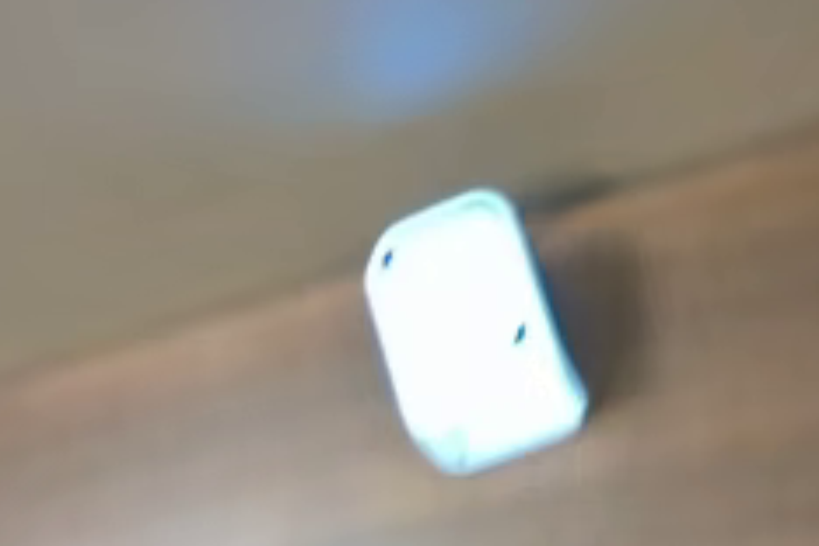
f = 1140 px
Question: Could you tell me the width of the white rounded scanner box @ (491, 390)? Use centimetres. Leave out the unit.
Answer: 9.8

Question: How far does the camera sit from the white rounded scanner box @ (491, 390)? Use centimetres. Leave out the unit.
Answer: 61.3

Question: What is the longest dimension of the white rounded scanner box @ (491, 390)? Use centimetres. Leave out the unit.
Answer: 14.9

